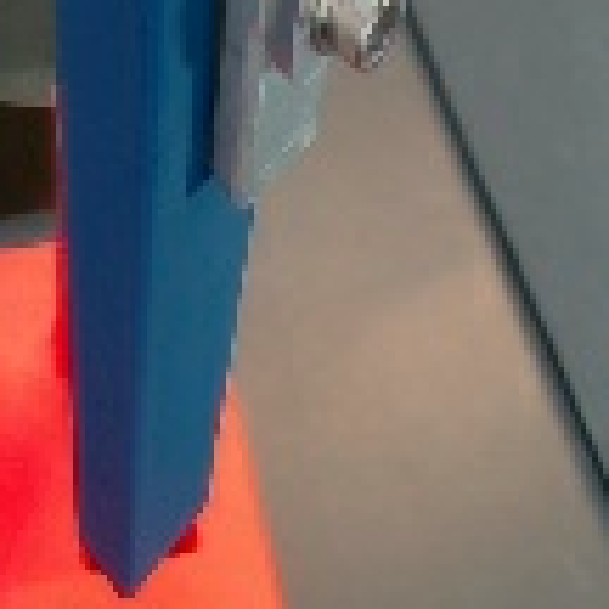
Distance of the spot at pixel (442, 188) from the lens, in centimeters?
~52.0 centimeters
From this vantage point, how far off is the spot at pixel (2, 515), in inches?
~12.6 inches
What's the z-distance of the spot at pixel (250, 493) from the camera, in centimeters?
~34.9 centimeters
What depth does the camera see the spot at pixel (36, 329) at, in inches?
~14.2 inches
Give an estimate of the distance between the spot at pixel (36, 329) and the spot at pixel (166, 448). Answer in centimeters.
~19.1 centimeters
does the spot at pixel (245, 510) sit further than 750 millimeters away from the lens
no
